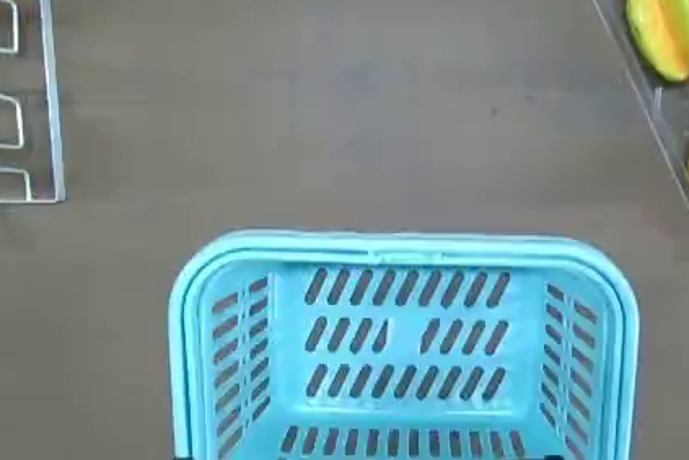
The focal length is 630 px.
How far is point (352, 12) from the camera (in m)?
0.567
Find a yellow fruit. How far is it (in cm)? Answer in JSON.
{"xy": [673, 5], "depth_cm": 50.3}
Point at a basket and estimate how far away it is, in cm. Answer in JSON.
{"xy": [365, 375], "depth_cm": 62.2}
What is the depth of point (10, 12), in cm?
57.0
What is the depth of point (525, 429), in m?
0.604
